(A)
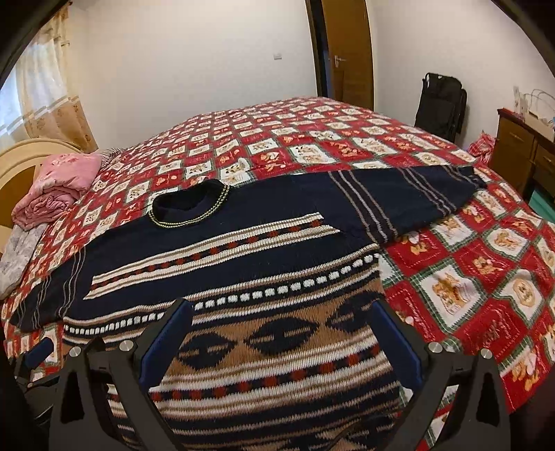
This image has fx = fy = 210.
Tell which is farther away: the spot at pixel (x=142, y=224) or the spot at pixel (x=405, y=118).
The spot at pixel (x=405, y=118).

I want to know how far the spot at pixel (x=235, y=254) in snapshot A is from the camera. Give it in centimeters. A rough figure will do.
Approximately 27 cm.

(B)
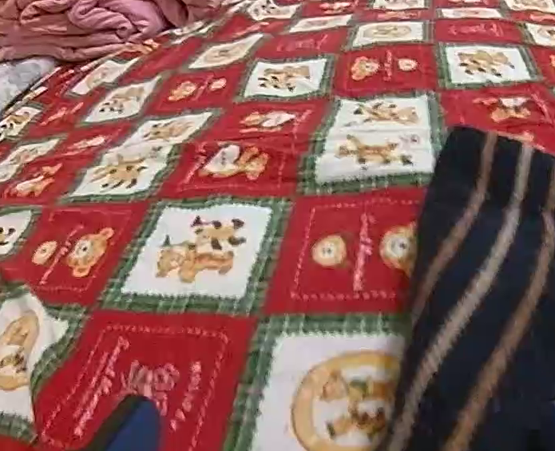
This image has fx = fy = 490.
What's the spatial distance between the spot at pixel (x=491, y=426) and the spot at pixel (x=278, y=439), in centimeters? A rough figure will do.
Approximately 9 cm.

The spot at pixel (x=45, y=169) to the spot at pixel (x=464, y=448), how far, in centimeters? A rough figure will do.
Approximately 43 cm.

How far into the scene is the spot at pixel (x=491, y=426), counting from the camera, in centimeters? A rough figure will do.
Approximately 11 cm.

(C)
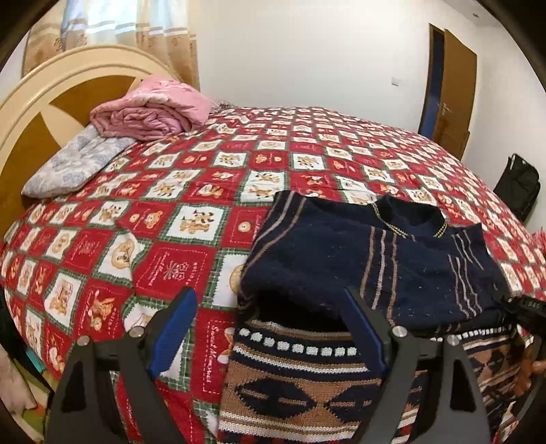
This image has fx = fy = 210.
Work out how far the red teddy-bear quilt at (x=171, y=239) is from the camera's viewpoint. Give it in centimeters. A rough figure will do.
Approximately 27 cm.

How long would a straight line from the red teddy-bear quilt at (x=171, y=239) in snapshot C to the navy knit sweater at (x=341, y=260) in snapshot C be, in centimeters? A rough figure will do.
Approximately 23 cm.

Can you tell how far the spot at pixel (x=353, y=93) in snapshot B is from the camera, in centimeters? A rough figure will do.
Approximately 42 cm.

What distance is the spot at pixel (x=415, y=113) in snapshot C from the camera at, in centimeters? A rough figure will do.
Approximately 170 cm.

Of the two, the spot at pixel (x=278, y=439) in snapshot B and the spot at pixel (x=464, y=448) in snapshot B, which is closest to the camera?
The spot at pixel (x=464, y=448) in snapshot B.

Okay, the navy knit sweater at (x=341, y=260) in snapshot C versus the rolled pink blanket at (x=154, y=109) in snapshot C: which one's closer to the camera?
The navy knit sweater.

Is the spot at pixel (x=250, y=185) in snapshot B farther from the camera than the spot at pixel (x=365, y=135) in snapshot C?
No.

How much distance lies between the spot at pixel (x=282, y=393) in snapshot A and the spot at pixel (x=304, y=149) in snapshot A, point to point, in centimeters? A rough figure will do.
Approximately 51 cm.

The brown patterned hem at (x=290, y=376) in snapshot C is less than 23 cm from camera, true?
Yes.

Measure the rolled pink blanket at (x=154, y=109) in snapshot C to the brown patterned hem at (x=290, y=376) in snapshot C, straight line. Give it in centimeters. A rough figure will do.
Approximately 89 cm.

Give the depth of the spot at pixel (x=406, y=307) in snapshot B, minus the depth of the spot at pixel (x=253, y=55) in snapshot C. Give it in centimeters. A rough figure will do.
-122 cm.

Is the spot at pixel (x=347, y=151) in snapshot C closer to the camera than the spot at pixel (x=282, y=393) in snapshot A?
No.

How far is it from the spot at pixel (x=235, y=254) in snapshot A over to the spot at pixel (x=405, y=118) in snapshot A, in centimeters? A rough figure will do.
Approximately 272 cm.

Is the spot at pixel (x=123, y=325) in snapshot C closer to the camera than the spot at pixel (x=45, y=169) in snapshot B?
Yes.

